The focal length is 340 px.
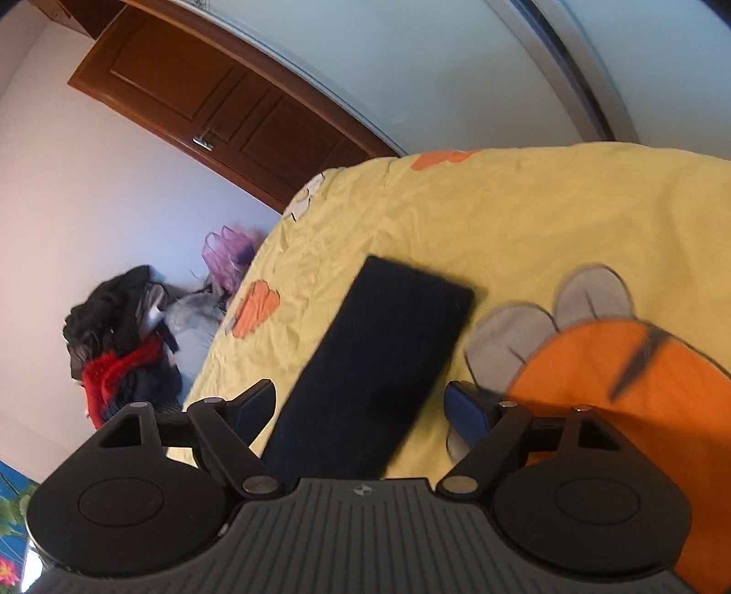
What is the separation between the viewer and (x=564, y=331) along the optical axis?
0.299 ft

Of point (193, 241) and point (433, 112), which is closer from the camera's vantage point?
point (433, 112)

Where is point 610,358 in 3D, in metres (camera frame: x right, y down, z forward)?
(0.069, 0.015, 0.076)

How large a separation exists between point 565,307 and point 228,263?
188.3cm

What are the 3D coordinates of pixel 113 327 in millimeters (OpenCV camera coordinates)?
(-1387, 116, 1533)

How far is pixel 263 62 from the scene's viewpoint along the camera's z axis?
821 mm

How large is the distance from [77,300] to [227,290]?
1174mm

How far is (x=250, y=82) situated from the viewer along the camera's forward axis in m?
1.704

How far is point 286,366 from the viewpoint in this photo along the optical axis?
0.246 metres

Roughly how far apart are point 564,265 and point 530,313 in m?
0.021

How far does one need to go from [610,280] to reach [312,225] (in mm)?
297

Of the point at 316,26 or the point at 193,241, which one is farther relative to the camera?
the point at 193,241

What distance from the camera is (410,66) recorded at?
1.941 feet

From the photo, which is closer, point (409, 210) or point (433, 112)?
point (409, 210)

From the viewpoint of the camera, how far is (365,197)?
265mm

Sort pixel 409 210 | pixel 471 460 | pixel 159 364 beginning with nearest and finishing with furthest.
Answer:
pixel 471 460 < pixel 409 210 < pixel 159 364

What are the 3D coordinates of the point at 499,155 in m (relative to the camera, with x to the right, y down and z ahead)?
(0.070, -0.077, 0.151)

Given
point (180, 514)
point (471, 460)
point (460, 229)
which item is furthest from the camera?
point (460, 229)

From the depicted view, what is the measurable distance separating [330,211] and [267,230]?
1916mm

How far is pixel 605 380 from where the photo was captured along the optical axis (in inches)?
2.96

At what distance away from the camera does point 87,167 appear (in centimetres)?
149.4

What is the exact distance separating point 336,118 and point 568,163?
1028 mm

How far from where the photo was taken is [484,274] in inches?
5.09
